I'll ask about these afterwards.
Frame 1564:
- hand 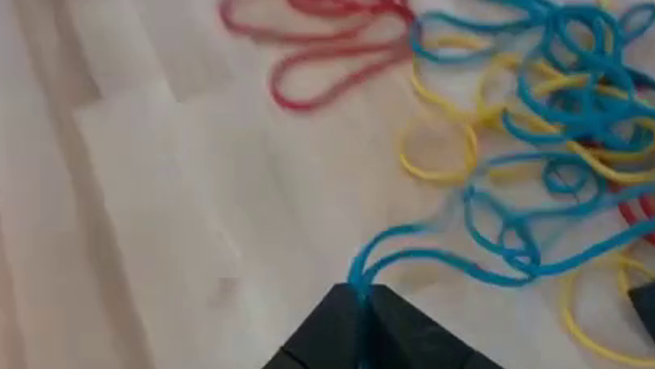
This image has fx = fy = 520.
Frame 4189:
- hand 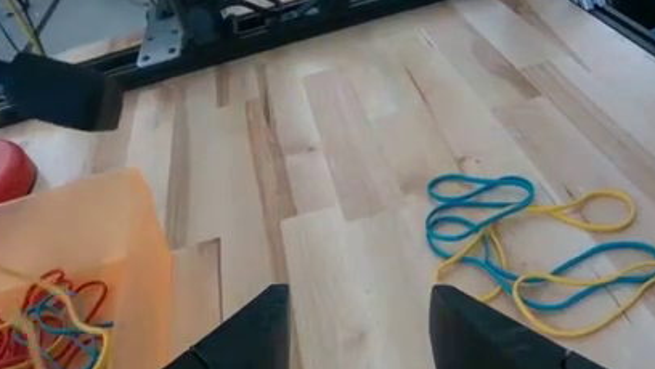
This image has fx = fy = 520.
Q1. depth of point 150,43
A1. 598mm

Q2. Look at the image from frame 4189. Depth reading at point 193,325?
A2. 310mm

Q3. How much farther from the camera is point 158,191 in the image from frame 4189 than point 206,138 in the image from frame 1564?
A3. 203mm

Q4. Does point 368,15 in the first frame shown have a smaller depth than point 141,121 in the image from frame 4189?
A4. Yes

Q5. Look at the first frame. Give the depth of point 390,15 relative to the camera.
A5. 245mm

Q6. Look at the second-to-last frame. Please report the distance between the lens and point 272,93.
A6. 227mm

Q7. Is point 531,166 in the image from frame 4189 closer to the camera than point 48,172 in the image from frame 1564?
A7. No

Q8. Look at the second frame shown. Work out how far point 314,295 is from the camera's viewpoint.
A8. 308mm

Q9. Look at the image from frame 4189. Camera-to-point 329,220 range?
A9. 356mm

